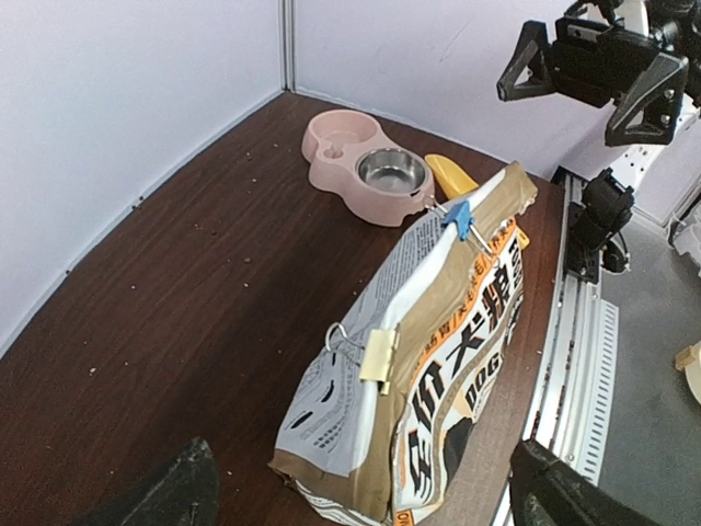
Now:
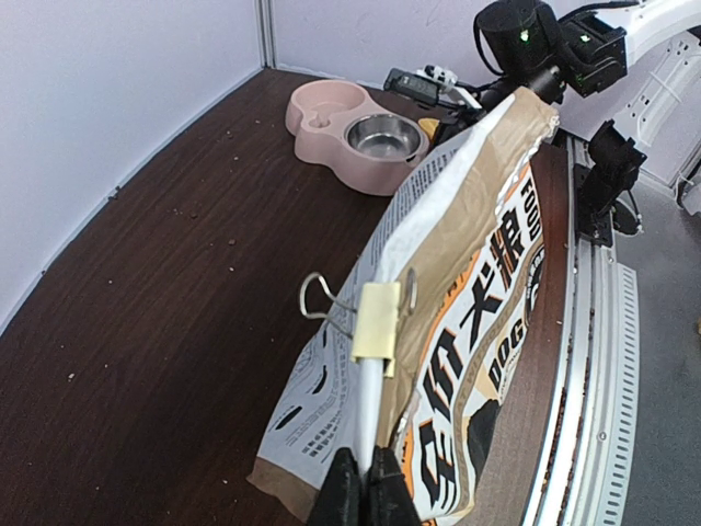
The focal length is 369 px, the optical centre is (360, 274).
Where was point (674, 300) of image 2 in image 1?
[654, 336]
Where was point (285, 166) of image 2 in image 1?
[299, 191]
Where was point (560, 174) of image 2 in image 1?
[555, 212]
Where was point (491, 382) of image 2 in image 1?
[466, 403]
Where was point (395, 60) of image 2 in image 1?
[408, 92]
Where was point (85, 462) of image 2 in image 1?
[102, 449]
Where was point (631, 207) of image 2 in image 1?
[621, 246]
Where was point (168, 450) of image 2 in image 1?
[180, 443]
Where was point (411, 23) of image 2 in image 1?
[425, 58]
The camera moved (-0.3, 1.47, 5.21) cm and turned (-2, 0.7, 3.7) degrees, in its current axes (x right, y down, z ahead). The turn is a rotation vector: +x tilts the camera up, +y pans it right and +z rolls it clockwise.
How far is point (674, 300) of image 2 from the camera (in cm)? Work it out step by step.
Same point in image 1: (654, 336)
Lens distortion: too large to triangulate
Estimated depth ~ 44.1 cm
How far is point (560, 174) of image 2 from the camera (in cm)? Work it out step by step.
Same point in image 1: (555, 212)
Lens distortion: too large to triangulate
Estimated depth ~ 59.0 cm
